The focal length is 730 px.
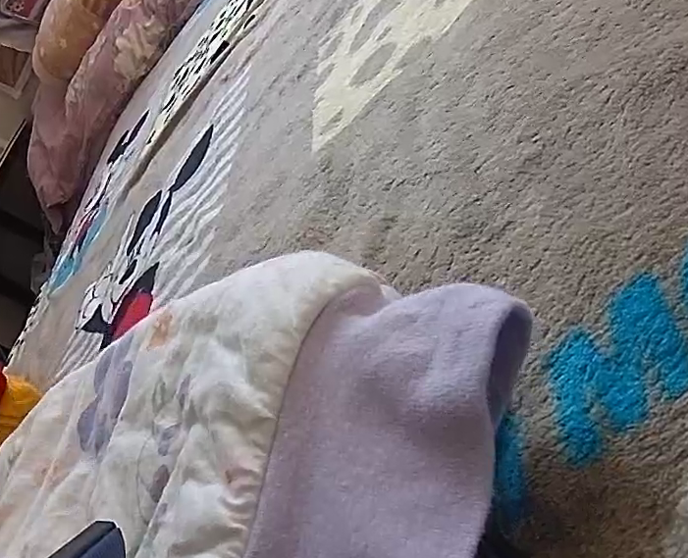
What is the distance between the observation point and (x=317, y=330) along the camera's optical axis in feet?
0.447

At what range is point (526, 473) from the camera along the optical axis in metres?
0.137

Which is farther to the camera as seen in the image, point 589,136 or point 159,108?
point 159,108

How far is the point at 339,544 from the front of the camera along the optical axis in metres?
0.109

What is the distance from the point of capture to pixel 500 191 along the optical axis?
19.4 centimetres

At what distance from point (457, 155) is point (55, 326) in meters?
0.632

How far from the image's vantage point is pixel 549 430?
0.455ft

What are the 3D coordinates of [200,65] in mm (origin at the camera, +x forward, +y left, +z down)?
(814, 162, -251)

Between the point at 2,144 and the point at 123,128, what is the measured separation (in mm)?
981

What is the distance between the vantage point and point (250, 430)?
13.0 cm

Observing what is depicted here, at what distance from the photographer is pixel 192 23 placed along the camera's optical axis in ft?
3.831

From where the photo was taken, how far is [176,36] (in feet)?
4.133

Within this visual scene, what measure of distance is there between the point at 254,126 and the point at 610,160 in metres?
0.304

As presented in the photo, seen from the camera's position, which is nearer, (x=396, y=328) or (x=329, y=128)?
(x=396, y=328)

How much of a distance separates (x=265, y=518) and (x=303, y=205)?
0.640ft

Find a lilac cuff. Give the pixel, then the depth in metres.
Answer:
(388, 478), 0.112 metres

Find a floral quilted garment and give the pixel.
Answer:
(180, 447)

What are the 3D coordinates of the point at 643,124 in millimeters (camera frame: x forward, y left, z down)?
(159, -70, -37)

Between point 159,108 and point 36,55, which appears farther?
point 36,55
